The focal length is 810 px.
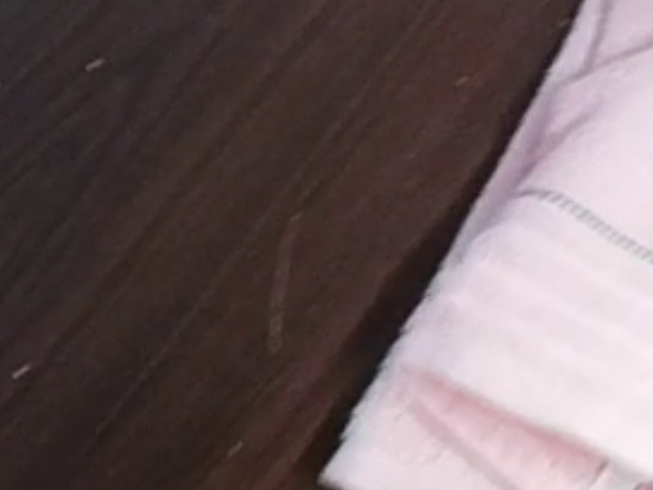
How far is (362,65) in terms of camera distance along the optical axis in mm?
332

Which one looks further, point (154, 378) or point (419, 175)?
point (419, 175)

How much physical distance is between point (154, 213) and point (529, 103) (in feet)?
0.517

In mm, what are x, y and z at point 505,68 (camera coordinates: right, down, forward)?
(75, -72, 324)

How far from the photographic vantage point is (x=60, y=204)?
1.054ft

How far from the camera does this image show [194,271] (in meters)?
0.303

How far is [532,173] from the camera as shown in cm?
27.8

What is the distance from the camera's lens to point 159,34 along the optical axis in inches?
13.83

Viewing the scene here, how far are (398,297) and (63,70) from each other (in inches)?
7.35

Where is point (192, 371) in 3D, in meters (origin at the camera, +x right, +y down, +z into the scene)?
(-0.048, 0.046, 0.287)

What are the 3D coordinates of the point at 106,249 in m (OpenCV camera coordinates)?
(-0.087, 0.002, 0.311)

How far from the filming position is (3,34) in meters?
0.365

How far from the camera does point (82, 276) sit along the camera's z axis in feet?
1.007

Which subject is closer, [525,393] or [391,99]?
[525,393]

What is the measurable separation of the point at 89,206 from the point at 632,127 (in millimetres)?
216

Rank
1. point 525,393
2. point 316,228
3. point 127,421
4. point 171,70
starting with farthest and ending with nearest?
point 171,70 > point 316,228 > point 127,421 > point 525,393

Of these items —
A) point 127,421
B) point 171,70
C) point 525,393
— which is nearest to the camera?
point 525,393

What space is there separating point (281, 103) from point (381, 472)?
0.512ft

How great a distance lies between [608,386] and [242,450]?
0.125 m

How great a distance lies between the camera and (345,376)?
0.922 ft

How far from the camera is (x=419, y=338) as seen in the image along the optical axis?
0.844 feet

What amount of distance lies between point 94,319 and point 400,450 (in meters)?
0.127
